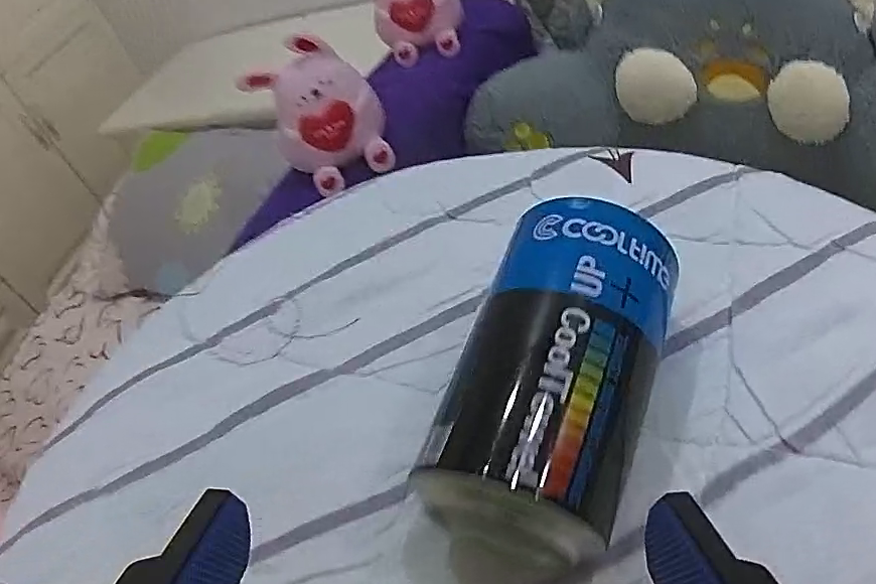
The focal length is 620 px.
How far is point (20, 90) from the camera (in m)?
1.403
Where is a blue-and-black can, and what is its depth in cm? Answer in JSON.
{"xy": [536, 429], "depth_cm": 16.6}
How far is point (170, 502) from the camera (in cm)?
26.4
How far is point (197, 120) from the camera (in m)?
1.156
